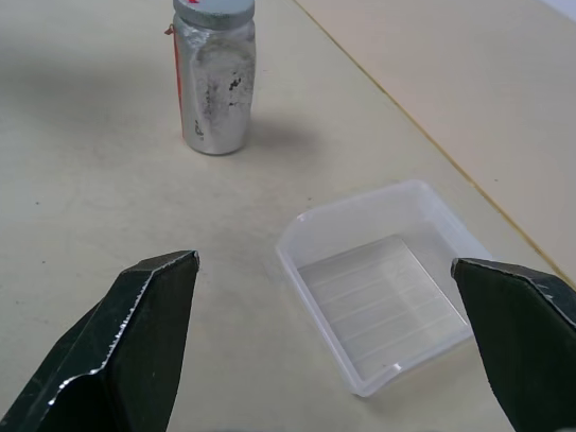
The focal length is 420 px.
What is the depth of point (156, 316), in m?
0.074
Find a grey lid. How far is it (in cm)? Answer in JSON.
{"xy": [223, 4], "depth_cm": 24.6}
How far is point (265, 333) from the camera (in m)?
0.225
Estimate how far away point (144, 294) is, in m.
0.071
